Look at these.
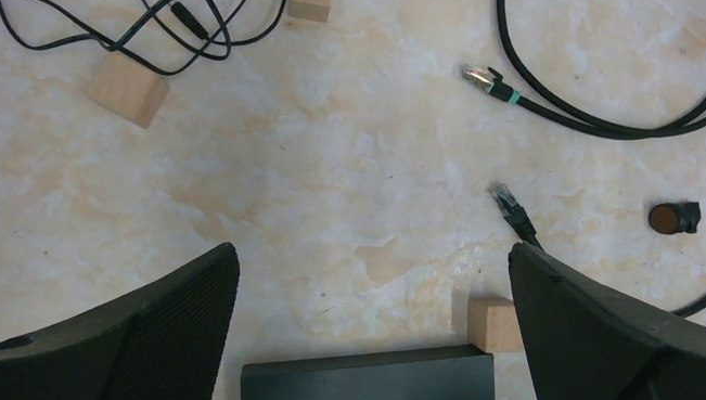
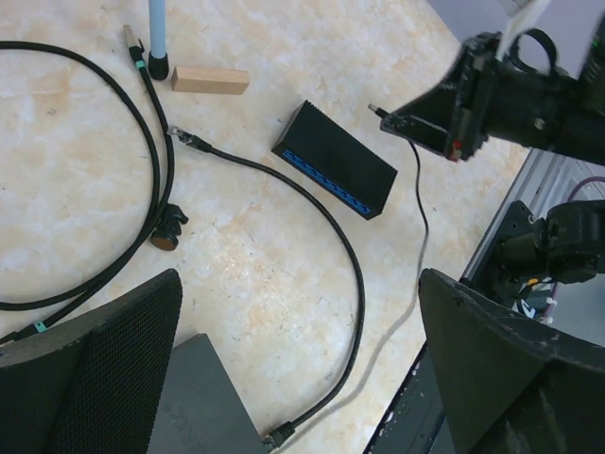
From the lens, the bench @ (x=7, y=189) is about 0.327 m away.
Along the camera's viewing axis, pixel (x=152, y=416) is 0.119 m out.
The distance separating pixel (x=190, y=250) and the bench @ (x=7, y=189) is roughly 0.155 m.
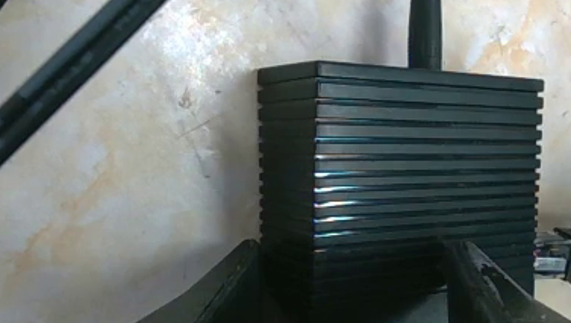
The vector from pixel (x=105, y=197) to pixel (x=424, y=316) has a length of 0.074 m.
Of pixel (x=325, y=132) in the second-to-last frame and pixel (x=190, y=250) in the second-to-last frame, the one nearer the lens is pixel (x=190, y=250) in the second-to-last frame.
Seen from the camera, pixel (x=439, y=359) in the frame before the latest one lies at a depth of 0.128 m.
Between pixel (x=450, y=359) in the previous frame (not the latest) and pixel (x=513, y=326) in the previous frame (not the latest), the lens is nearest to pixel (x=513, y=326) in the previous frame (not the latest).
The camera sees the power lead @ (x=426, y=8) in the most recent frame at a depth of 0.159 m.
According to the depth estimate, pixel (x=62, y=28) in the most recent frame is 0.136 m from the camera.
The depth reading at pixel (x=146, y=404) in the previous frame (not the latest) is 0.114 m.
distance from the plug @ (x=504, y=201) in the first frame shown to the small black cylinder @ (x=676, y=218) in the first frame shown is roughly 0.129 m
